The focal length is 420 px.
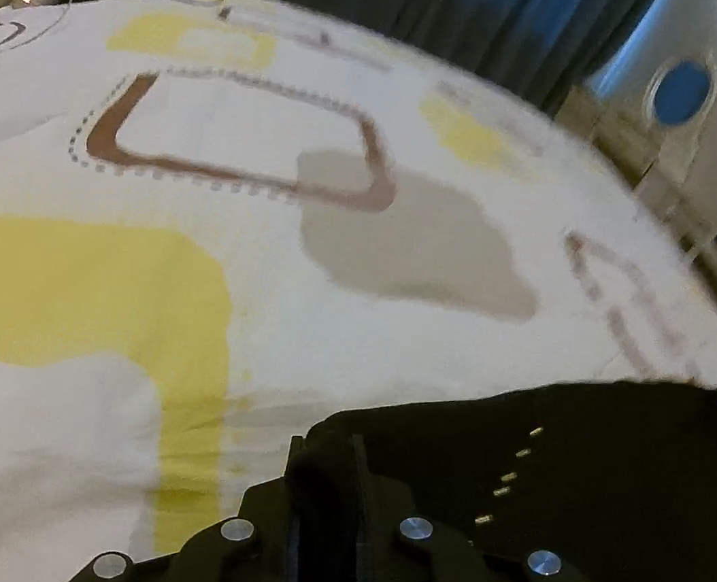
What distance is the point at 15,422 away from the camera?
10.0cm

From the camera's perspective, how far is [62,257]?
154mm

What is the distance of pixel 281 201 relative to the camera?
0.821 feet

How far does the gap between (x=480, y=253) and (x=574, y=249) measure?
20.1 centimetres

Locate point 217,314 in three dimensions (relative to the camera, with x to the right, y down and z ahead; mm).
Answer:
(-61, 9, 172)

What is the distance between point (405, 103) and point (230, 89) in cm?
28.0

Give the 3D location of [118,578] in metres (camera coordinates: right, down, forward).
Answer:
(-0.044, 0.052, 0.053)

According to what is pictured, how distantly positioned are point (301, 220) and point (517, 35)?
3.014m

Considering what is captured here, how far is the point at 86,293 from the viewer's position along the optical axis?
149 mm

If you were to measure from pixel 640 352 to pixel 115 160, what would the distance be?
479 millimetres

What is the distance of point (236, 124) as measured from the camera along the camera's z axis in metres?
0.303

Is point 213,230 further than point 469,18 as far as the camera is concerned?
No

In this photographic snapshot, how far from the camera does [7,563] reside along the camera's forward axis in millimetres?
69

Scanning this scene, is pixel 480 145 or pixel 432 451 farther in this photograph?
pixel 480 145

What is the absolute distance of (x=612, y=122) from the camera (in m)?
2.183

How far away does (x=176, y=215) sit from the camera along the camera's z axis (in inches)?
8.04

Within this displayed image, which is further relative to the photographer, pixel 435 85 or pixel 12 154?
pixel 435 85

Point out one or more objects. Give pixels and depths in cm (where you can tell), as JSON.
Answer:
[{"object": "black pants", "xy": [595, 474]}, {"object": "white bedcover", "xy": [256, 325], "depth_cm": 17.8}]
